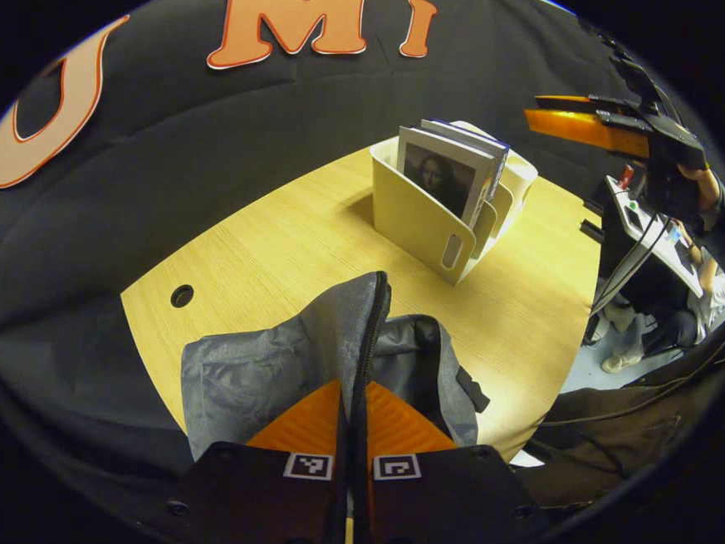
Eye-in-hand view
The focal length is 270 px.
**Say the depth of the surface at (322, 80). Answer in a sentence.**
The distance from the camera to the surface at (322, 80) comes out to 46.1 cm.

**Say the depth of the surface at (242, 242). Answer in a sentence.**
The distance from the camera to the surface at (242, 242) comes out to 54.7 cm.

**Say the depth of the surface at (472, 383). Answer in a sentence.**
The distance from the camera to the surface at (472, 383) comes out to 30.6 cm.

